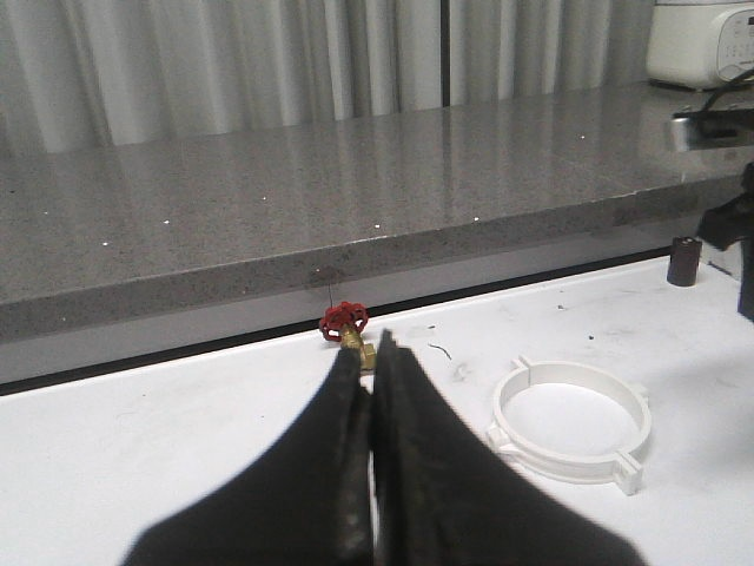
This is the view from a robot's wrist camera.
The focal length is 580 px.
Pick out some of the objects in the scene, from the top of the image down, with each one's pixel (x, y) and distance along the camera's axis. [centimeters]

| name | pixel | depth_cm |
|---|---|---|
| white rice cooker | [693, 44] | 120.5 |
| small black cylinder | [685, 255] | 65.6 |
| brass valve with red handle | [344, 323] | 59.3 |
| white plastic ring | [622, 467] | 40.9 |

